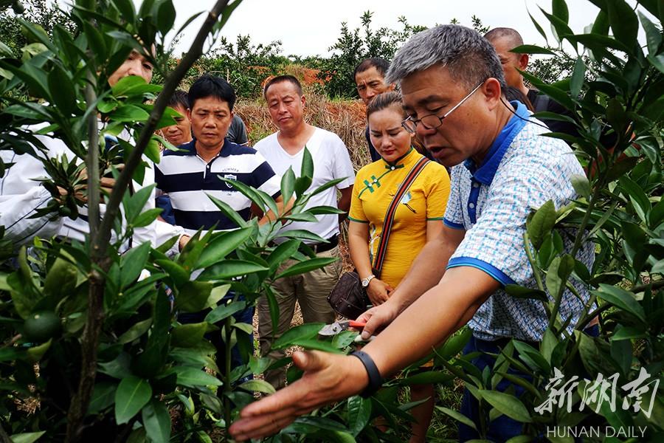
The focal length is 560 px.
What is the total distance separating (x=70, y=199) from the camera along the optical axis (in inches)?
43.1

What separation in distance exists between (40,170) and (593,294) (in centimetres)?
154

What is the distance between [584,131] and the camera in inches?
37.6

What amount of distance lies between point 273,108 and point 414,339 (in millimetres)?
2673

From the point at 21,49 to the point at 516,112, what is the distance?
3.83 ft

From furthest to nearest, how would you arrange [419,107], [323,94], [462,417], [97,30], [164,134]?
[323,94]
[164,134]
[419,107]
[462,417]
[97,30]

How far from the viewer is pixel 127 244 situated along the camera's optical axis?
5.57 feet

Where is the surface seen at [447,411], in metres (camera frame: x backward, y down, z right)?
(-1.21, 0.41, 0.25)

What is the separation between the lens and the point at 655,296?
934mm

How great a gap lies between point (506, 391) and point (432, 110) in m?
0.69

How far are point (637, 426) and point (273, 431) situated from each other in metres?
0.60

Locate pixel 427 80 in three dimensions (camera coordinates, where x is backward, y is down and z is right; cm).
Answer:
(-141, -35, 24)

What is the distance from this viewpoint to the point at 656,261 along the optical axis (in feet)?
3.25

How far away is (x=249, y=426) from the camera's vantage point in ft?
2.80

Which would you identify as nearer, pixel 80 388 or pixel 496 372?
pixel 80 388

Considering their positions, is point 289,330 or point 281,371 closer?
point 289,330

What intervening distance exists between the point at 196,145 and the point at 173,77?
96.0 inches

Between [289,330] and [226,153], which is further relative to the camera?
[226,153]

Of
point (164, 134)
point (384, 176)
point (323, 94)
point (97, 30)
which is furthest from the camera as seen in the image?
point (323, 94)

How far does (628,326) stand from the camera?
95 centimetres

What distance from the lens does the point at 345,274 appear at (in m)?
2.89

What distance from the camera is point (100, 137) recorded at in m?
0.95

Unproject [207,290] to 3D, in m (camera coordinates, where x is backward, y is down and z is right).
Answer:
(-0.80, 0.10, -0.18)
